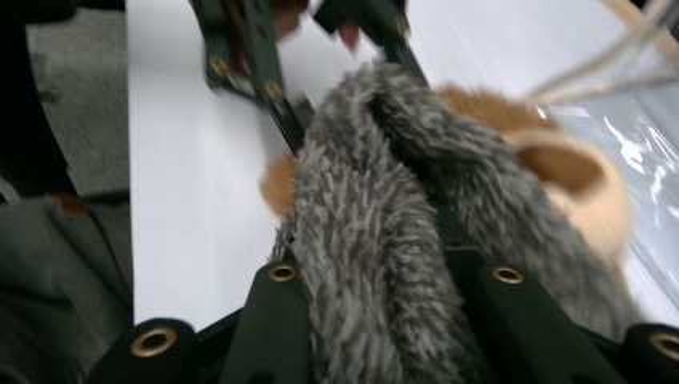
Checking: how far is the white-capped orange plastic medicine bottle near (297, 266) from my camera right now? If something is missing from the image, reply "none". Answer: none
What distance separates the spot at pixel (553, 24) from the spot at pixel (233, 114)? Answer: 35.0 cm
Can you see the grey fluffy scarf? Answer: yep
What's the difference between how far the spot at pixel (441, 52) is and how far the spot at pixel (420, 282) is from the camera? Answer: 25.4 cm
